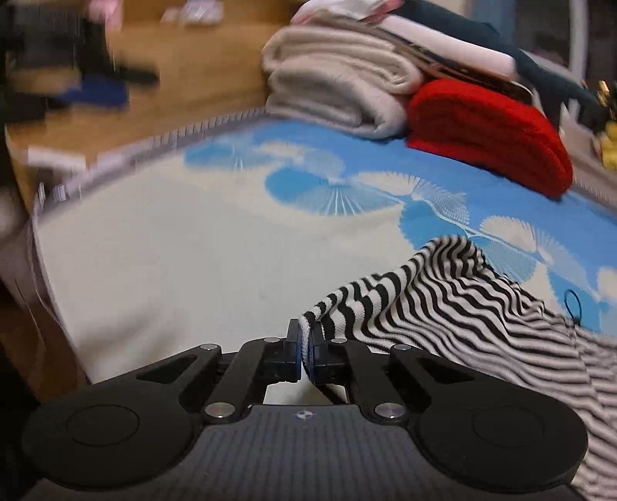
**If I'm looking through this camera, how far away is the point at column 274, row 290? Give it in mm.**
342

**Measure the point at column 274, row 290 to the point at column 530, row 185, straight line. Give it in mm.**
849

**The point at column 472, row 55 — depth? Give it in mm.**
634

